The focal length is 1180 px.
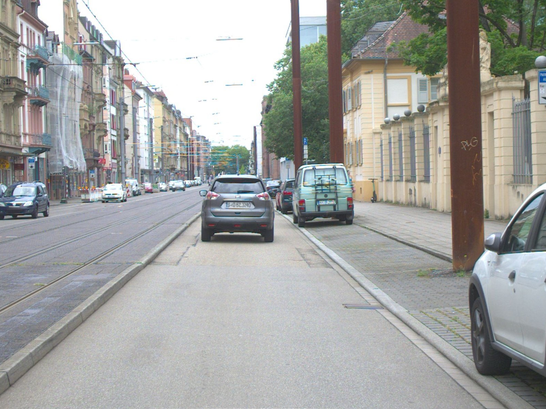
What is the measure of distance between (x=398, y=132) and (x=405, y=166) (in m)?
4.12

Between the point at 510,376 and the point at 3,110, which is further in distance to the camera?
the point at 3,110

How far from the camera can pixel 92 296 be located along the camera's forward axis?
563 inches

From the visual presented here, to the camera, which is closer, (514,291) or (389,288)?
(514,291)

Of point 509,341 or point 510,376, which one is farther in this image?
point 510,376

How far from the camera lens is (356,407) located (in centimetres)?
813

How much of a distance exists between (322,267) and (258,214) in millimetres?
7239

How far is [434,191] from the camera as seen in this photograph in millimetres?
47671

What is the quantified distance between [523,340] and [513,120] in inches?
1004

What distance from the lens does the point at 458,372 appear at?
32.3ft

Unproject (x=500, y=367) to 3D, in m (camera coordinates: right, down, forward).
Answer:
(1.74, 1.24, 9.09)

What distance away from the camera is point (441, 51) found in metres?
45.3

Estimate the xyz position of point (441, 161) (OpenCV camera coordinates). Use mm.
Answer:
(6346, -1624, 44519)

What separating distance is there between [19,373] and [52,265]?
439 inches

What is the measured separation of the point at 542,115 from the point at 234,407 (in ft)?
74.6

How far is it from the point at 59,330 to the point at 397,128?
163ft

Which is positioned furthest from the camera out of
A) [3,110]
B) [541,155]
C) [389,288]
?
[3,110]

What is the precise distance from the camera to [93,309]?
12.8 m

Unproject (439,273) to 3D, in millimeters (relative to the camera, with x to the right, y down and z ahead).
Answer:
(2658, 1090, 18833)

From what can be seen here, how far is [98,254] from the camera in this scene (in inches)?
885

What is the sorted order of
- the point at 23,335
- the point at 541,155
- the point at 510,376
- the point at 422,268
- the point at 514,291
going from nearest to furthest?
the point at 514,291 → the point at 510,376 → the point at 23,335 → the point at 422,268 → the point at 541,155

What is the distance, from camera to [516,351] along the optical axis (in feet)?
27.4

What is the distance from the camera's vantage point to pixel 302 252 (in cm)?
2517
